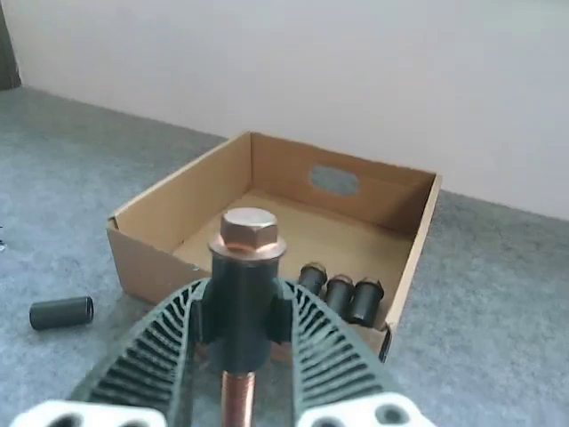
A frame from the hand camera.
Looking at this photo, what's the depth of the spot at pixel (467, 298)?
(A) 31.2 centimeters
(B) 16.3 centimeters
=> A
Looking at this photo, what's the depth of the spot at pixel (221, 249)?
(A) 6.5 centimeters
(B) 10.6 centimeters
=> B
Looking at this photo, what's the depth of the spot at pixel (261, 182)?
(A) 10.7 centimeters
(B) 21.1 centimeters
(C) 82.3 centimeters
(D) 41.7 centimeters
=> D
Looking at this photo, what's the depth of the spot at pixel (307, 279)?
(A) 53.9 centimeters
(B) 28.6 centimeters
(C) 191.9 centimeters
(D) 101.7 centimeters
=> B
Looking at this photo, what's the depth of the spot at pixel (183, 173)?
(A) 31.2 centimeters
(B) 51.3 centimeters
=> A
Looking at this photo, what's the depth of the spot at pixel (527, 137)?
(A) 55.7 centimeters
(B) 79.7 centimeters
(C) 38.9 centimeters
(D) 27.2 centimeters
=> C
